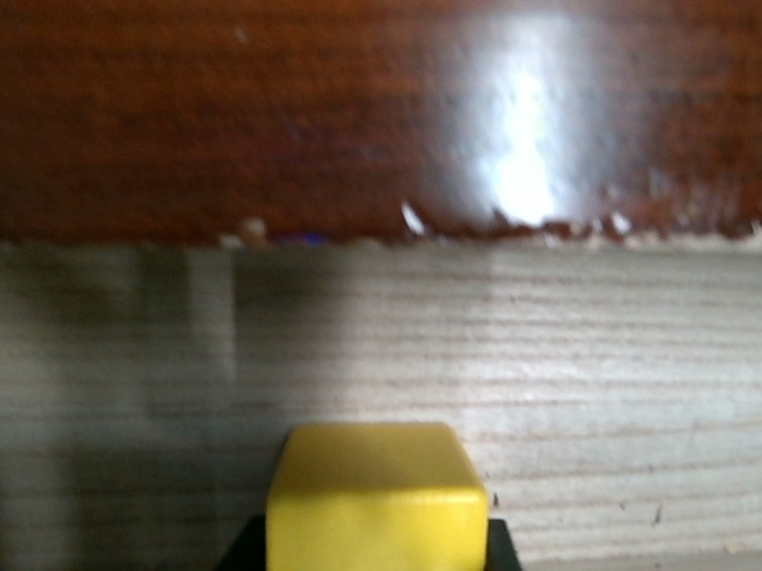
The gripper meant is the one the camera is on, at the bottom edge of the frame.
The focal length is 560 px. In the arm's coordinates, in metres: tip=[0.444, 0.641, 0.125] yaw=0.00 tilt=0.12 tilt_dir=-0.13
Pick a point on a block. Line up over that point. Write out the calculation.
Block: at (373, 550)
Spot straight below the gripper: (382, 547)
Offset right in the picture ≈ -0.004 m
Offset up in the picture ≈ 0.021 m
Picture right, in the arm's axes = (cos(yaw), sin(yaw)) = (cos(0.00), sin(0.00)) = (1.000, 0.000)
Picture up, in the arm's axes = (-sin(yaw), cos(yaw)) = (0.000, 1.000)
Move = offset right × picture right + offset up × picture up = -0.004 × (1.000, 0.000) + 0.021 × (0.000, 1.000) = (-0.004, 0.021) m
Goal = tip + move = (0.444, 0.641) + (-0.004, 0.021) = (0.440, 0.662) m
Distance to move = √((-0.004)² + 0.021²) = 0.021 m
Lined up to begin with (within 0.02 m)? 0.021 ≥ 0.02, so no
